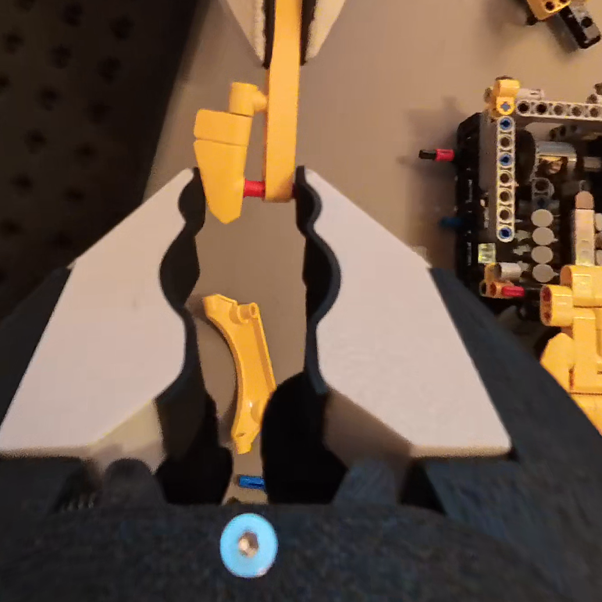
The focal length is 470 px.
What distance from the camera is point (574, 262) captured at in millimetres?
210

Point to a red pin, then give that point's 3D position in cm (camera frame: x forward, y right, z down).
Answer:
(253, 188), at (12.6, -1.4, -3.2)

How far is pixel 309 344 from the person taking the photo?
0.081m

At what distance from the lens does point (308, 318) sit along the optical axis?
22.3 centimetres

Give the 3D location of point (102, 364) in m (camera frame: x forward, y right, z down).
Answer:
(0.074, -0.032, 0.009)

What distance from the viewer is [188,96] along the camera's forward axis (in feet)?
0.728

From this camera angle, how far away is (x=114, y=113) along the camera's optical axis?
0.200m

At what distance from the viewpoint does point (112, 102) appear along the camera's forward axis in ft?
0.652

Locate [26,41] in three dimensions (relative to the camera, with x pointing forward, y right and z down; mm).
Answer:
(189, -129, -121)

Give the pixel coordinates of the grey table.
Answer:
(394, 26)

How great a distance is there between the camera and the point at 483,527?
2.45 inches

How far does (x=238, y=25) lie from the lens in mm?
112

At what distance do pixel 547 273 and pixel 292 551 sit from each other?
196 mm

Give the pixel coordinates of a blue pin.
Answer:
(250, 481)
